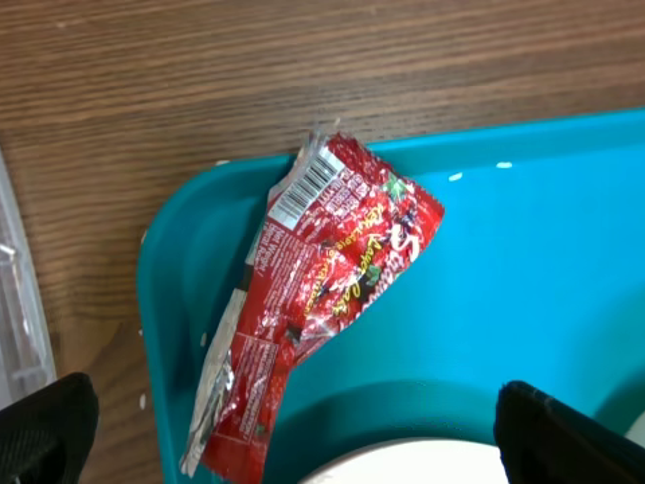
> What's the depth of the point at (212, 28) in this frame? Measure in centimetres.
About 18.9 cm
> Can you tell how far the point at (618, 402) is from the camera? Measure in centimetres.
About 20.7 cm
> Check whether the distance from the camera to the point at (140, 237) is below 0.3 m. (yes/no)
Yes
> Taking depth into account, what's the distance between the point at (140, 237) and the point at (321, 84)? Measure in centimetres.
About 10.5 cm
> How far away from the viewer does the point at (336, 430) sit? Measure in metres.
About 0.195 m
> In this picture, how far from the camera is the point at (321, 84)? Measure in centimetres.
About 19.4 cm
